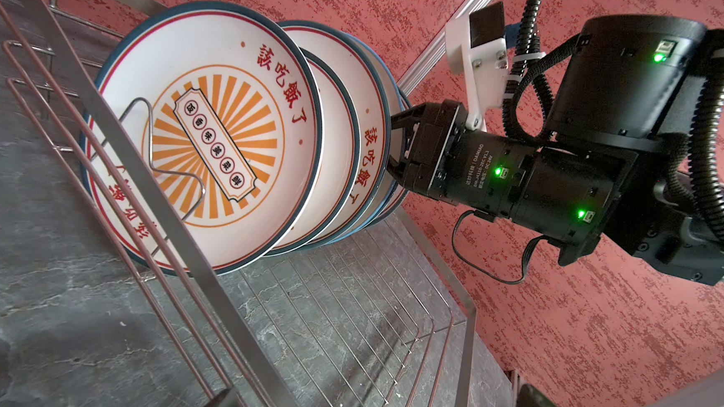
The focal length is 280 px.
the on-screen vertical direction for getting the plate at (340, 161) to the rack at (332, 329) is down
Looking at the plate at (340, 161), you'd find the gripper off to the right in this shot.
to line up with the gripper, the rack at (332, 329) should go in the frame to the right.
